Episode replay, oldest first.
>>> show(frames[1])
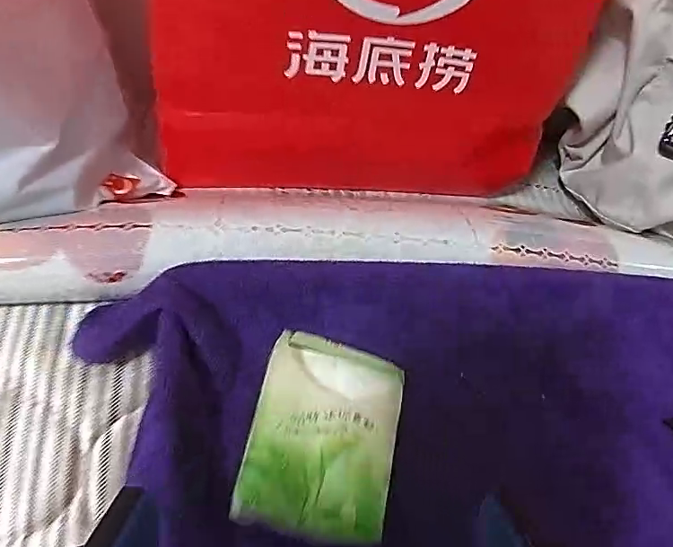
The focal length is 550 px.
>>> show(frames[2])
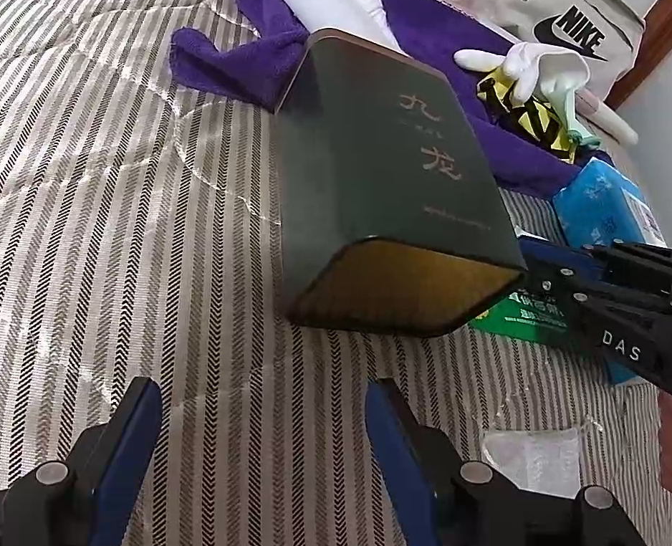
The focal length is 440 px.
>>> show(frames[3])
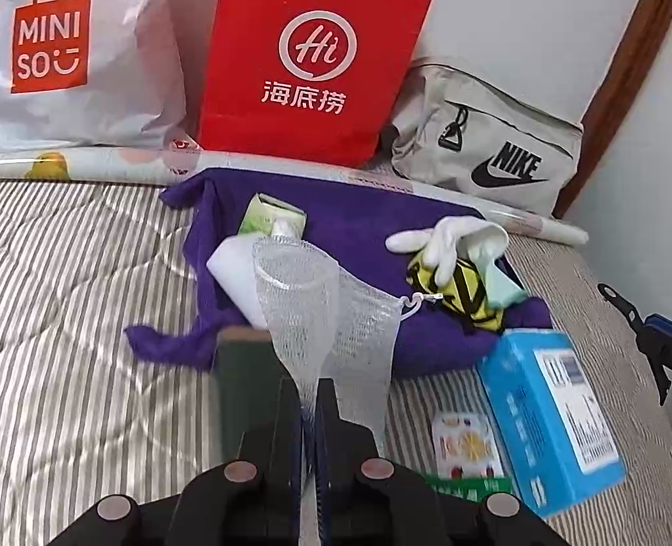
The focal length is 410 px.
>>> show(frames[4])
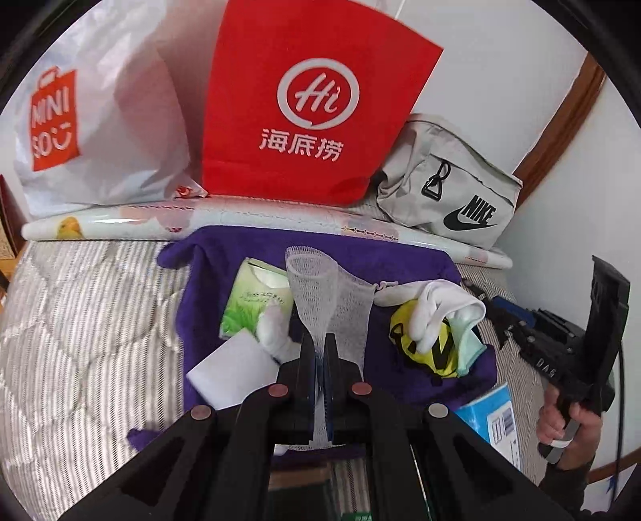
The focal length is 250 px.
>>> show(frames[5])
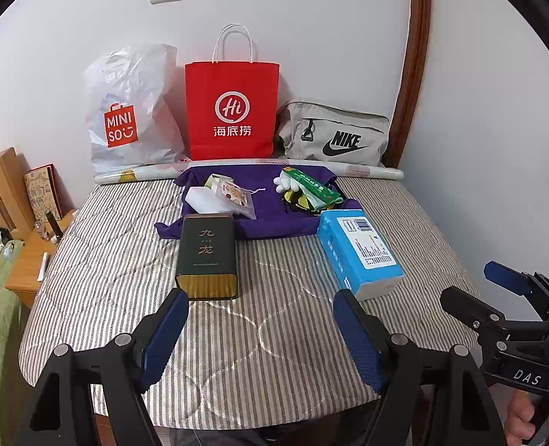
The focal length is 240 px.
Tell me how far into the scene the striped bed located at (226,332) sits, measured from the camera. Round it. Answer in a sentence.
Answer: The depth is 28 centimetres.
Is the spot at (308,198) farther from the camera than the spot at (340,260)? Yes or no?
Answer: yes
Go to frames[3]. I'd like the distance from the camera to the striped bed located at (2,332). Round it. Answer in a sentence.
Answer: It's 22 centimetres away.
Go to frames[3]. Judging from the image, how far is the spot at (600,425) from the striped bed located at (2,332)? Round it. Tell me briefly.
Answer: Approximately 49 centimetres.
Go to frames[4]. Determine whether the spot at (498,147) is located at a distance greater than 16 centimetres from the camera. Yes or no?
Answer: yes
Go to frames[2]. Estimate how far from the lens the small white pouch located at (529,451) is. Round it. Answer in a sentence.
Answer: Its depth is about 19 centimetres.
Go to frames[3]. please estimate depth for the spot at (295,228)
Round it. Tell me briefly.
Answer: Depth: 36 centimetres.
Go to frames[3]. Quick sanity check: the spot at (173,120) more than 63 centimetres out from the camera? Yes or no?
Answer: no
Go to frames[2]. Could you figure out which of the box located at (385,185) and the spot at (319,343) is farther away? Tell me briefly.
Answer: Probably the spot at (319,343).
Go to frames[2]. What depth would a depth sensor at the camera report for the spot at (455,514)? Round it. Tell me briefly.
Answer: 7 centimetres or so.
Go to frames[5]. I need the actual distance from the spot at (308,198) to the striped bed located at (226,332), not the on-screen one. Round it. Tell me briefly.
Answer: Straight line: 30 centimetres.
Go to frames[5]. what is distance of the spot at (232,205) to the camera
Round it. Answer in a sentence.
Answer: Its depth is about 42 centimetres.
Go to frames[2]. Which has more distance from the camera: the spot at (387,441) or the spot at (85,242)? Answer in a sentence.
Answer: The spot at (85,242) is further.
